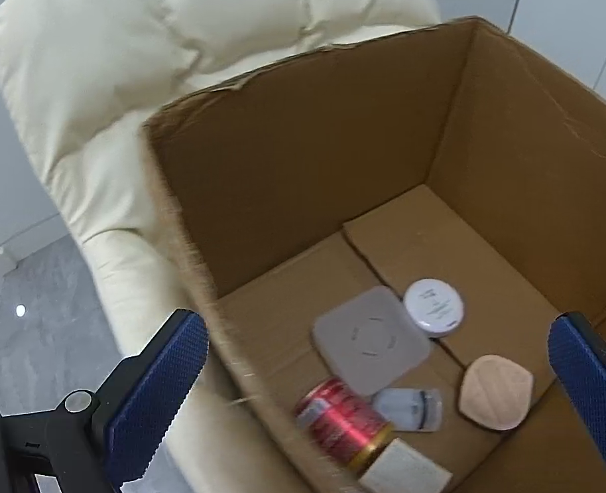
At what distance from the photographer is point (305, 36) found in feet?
1.408

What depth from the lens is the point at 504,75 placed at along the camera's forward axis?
295 mm

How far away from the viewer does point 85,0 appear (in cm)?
26.8

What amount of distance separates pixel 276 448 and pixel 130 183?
23.3 cm

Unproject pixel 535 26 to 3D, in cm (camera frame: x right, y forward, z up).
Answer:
(83.5, 115.9, 80.2)

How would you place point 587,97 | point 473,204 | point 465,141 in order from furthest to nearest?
point 473,204 → point 465,141 → point 587,97

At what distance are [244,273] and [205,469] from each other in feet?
0.659

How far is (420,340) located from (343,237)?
0.457 feet

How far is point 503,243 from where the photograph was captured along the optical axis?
15.53 inches

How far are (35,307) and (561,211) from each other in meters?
1.060

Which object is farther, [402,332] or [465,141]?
[465,141]

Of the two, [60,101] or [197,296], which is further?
[60,101]

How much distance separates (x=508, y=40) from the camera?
10.72 inches

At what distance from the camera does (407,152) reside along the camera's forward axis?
1.265 ft

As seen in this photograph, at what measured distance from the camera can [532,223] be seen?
349 mm

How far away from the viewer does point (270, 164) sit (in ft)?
0.944

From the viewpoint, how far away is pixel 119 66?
0.302 m

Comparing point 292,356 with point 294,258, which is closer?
point 292,356

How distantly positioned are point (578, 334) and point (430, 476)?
211 millimetres

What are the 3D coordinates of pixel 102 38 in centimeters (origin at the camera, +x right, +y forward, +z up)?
(-18.0, 28.5, 16.7)

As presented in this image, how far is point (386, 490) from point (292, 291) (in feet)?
0.658

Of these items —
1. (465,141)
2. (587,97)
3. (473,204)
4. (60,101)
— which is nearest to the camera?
(587,97)

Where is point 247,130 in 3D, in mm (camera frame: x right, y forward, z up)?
(-37, 251, 73)
